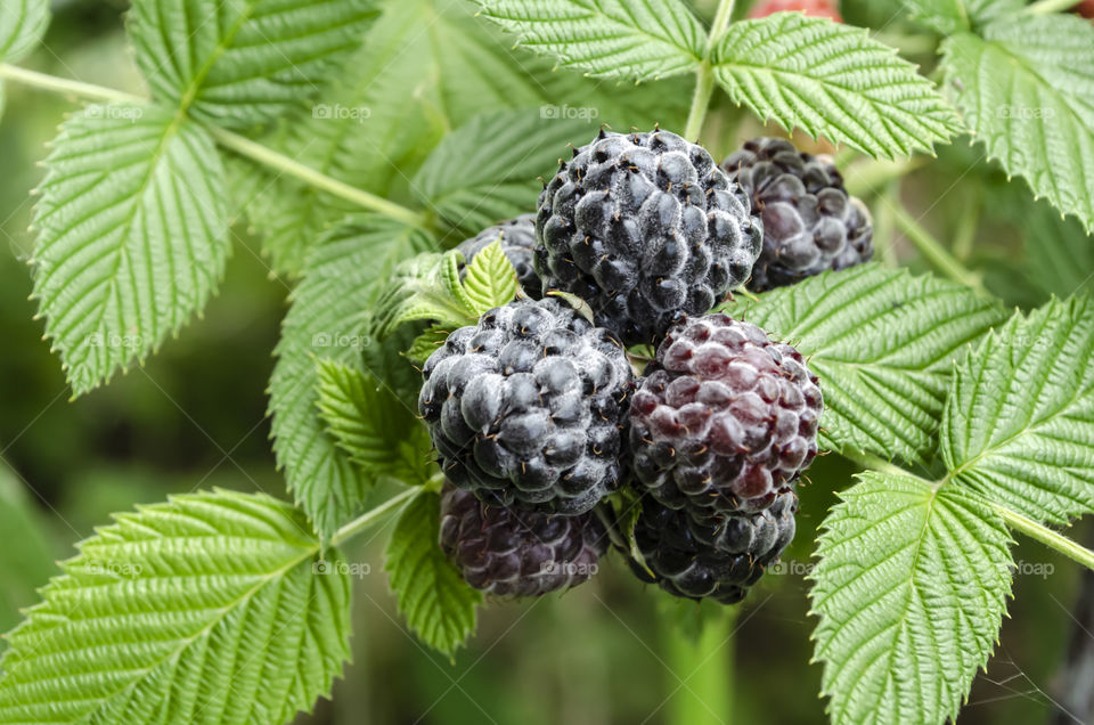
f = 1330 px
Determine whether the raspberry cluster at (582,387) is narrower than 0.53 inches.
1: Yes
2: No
2: No
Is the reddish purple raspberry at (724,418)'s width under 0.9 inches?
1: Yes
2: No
1: Yes
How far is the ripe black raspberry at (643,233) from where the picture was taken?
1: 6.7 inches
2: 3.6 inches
2: 3.6 inches
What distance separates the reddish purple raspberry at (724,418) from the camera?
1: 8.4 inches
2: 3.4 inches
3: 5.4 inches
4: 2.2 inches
2: 3.4 inches
